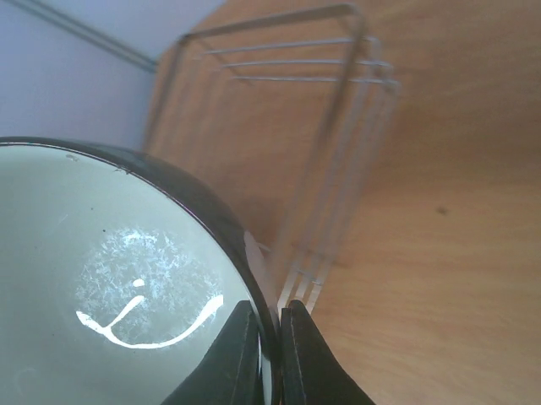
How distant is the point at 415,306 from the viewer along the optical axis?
26.2 centimetres

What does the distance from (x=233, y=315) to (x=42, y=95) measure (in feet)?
2.635

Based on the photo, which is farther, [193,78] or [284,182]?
[193,78]

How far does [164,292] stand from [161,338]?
0.020 m

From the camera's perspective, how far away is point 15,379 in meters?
0.142

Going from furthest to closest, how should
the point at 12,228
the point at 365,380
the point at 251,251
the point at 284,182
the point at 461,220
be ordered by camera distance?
the point at 284,182
the point at 365,380
the point at 461,220
the point at 12,228
the point at 251,251

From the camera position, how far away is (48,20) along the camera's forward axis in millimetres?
697

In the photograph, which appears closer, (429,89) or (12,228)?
(12,228)

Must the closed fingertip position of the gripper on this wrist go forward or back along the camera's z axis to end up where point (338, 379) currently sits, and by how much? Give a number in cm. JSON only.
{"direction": "back", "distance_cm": 4.2}

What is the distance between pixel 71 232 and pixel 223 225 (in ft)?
0.251

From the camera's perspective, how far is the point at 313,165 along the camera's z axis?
0.372 meters

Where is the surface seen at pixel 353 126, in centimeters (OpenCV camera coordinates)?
(8.8, -7.5, 34.2)

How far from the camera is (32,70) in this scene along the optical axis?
676mm

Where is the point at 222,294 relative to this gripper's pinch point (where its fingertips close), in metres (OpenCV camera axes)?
(-0.017, 0.000, 0.024)

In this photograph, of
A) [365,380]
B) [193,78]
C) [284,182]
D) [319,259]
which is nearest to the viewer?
[365,380]

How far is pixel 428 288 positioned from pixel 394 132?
14.1cm

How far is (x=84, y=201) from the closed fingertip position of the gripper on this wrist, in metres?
0.078

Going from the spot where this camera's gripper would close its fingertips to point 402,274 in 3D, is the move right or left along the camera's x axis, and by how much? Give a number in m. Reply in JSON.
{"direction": "right", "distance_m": 0.111}

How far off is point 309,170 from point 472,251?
0.183m

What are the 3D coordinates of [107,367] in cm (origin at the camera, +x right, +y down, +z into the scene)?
(-6.7, 7.0, 13.7)

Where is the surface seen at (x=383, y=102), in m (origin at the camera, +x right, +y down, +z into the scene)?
(0.112, -0.095, 0.323)

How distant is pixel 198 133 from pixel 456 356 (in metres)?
0.487

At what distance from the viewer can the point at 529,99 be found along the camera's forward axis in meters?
0.235

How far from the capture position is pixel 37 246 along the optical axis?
0.127 metres

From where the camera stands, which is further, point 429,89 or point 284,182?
point 284,182

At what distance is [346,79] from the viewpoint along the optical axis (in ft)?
0.756

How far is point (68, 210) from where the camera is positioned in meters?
0.119
